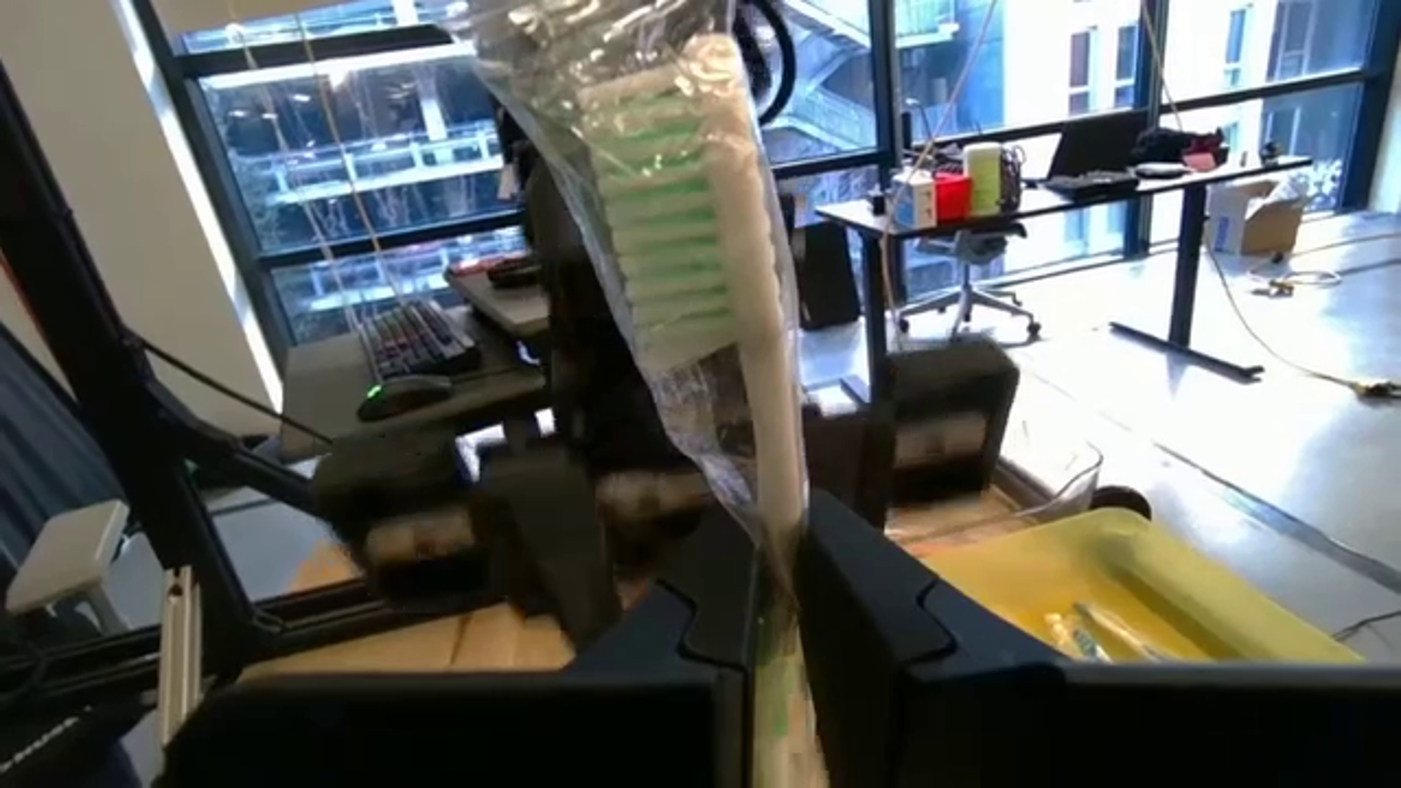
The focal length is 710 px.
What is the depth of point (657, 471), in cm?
18.9
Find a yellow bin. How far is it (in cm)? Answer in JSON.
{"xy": [1102, 565], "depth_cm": 55.4}
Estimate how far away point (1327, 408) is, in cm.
246.4
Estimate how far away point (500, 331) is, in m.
1.19
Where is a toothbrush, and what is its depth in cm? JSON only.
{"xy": [664, 123], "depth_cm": 8.4}
